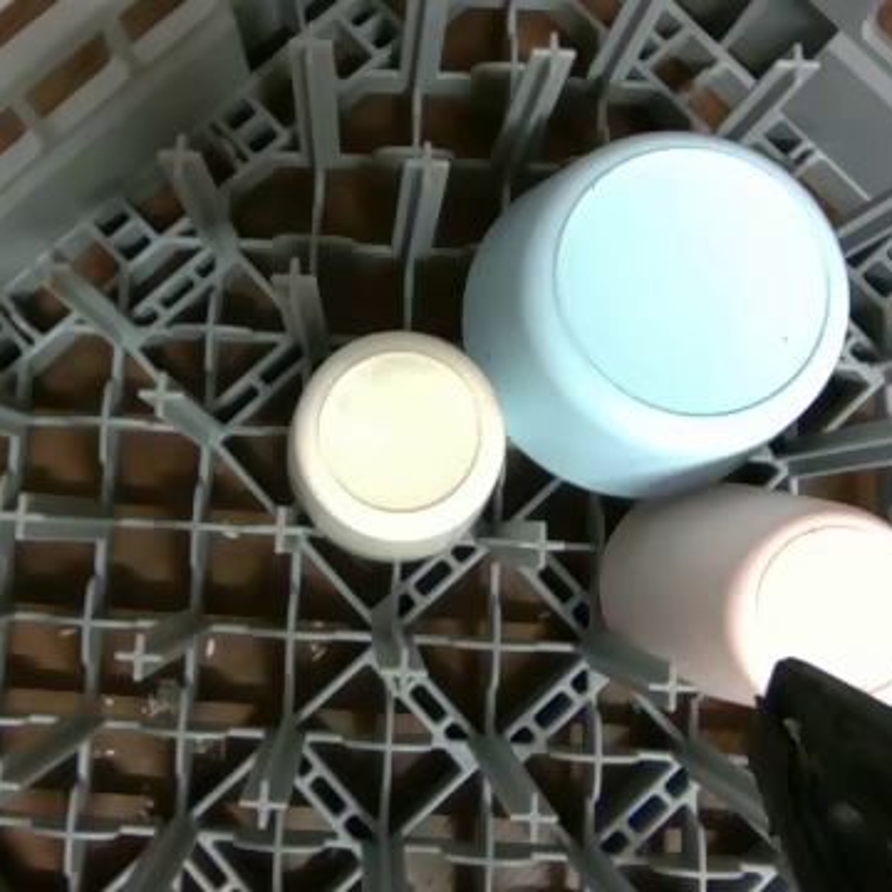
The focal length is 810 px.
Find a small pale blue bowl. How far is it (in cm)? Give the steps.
Location: (657, 276)
Endpoints: (569, 170), (746, 453)
Apparent span = √((746 - 569)² + (453 - 170)²) = 334 px
Actual span ≈ 9.8 cm
Depth = focal length × actual span / apparent span = 810 × 9.8 / 334 = 23.8 cm
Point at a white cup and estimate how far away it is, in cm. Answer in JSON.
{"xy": [756, 578], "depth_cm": 22.0}
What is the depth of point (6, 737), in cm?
31.0
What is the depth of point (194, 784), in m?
0.306
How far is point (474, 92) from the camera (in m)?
0.333
